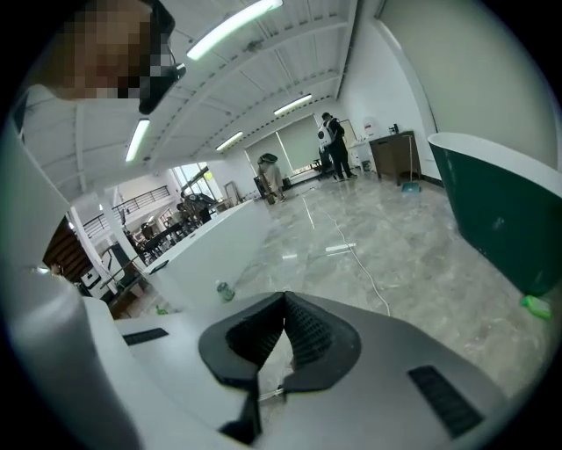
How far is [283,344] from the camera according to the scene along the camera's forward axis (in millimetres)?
565

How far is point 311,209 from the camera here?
7.231 feet

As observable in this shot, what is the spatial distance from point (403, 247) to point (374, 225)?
0.40 meters

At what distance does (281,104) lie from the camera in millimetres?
3395

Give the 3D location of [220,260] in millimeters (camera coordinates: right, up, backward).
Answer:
(-592, -310, -1139)

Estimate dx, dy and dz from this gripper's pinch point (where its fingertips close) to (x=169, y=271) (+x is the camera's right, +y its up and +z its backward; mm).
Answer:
(-785, -251, -616)

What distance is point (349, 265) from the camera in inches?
34.31

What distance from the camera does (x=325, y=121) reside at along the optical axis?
2.58 meters

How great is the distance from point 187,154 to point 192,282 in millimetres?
5025

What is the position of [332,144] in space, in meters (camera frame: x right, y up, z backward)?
(1.125, 1.961, -2.774)

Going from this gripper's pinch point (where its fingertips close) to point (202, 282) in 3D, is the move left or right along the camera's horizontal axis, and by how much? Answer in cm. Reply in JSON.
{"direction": "left", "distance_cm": 65.5}

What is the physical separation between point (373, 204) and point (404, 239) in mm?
799

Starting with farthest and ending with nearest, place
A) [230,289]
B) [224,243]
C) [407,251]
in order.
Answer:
[224,243] > [230,289] > [407,251]

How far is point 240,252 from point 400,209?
5.869ft

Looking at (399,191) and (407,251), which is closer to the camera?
(407,251)

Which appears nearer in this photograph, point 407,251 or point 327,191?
point 407,251

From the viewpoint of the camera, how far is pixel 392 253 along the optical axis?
773 mm

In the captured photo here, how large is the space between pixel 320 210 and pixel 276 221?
2.659 feet

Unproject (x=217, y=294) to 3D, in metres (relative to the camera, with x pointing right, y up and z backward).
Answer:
(-0.583, -0.585, -1.003)

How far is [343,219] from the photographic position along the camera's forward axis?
147.6 cm

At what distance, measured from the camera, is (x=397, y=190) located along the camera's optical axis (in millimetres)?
1537

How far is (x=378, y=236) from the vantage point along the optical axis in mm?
980

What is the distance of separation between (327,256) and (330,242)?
19.4 centimetres

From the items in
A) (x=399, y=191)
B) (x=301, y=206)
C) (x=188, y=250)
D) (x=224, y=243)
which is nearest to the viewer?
(x=188, y=250)

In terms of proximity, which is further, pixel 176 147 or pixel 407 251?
pixel 176 147

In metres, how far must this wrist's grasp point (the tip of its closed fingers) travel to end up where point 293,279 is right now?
0.95

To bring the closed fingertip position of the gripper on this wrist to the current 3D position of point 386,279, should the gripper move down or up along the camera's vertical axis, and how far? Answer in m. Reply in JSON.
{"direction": "down", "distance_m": 0.255}
